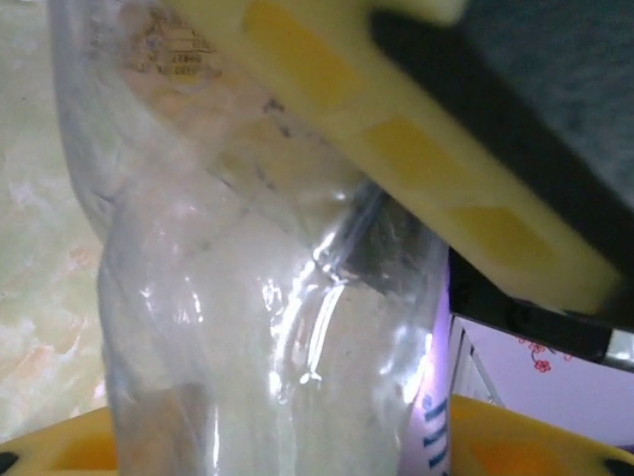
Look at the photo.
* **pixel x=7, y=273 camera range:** 20.7 cm
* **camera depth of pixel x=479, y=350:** 67.7 cm
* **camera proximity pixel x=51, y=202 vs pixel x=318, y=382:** pixel x=318, y=382
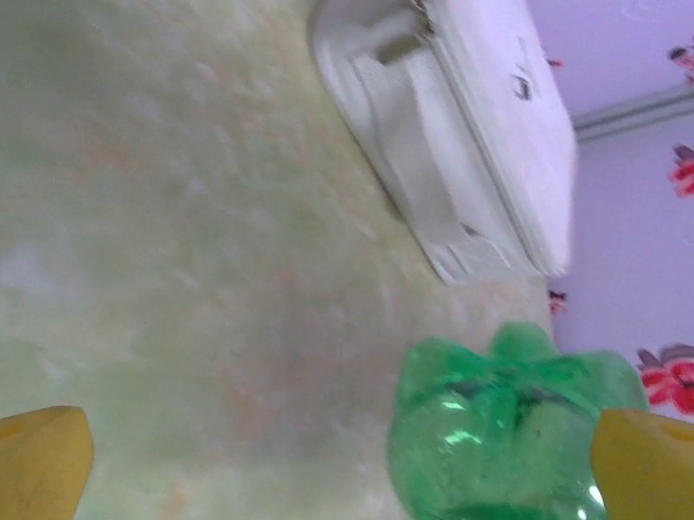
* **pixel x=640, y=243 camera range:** 68.4 cm
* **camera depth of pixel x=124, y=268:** 20.1 cm
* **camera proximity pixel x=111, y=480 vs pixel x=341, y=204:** pixel x=111, y=480
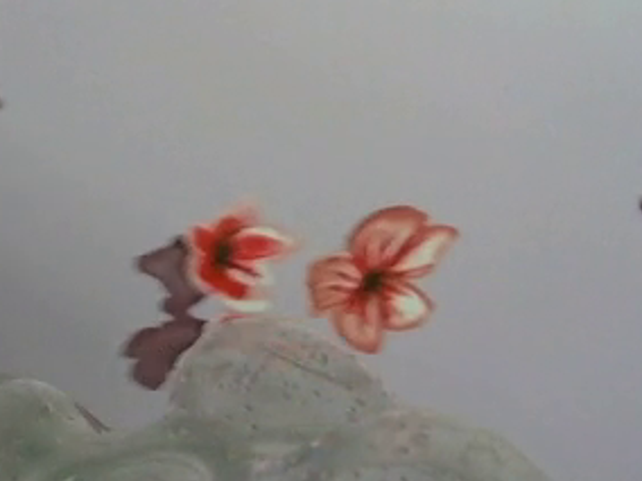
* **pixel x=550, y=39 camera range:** 36.3 cm
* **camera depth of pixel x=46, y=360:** 38.1 cm
